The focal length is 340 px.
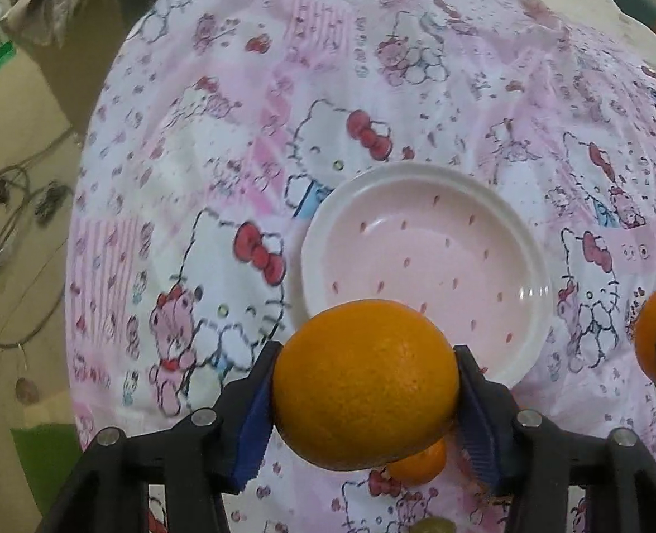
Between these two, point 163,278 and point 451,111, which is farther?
point 451,111

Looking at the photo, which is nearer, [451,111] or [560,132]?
[451,111]

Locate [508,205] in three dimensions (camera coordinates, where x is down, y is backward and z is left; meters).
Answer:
(-0.054, -0.268, -0.157)

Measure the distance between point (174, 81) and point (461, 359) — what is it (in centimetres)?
33.5

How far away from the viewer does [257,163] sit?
10.34 inches

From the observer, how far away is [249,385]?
91mm

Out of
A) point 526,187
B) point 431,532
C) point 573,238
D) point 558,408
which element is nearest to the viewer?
point 431,532

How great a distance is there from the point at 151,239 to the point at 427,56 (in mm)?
346

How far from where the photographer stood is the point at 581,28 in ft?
1.686

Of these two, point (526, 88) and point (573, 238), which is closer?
point (573, 238)

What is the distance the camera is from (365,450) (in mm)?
83

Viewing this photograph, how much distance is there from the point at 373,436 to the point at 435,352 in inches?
1.14

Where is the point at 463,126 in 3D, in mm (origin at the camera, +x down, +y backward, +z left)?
(-146, -318, -138)

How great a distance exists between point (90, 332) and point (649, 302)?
389 mm

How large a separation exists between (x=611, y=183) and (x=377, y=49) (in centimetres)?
34.0

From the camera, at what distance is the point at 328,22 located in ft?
1.128

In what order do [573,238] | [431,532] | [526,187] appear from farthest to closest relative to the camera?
[526,187] > [573,238] > [431,532]

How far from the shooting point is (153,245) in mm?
231

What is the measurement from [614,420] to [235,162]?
0.405 metres

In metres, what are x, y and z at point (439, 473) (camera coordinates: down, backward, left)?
(0.134, -0.185, -0.068)

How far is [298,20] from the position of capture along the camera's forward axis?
0.330 m

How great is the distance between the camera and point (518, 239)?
0.867 ft

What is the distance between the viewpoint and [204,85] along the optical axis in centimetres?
27.2
